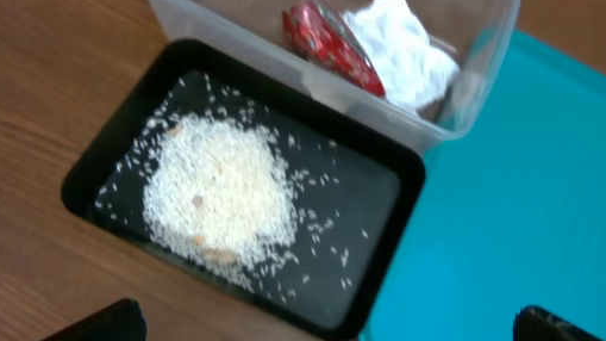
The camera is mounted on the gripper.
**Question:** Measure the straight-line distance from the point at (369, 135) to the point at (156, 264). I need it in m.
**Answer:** around 0.222 m

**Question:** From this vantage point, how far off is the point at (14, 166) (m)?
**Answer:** around 0.362 m

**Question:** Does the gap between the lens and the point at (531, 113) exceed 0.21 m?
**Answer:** yep

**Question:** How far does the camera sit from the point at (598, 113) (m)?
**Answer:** around 0.440 m

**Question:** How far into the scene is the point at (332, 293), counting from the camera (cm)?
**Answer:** around 34.8 cm

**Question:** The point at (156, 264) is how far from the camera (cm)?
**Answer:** around 34.5 cm

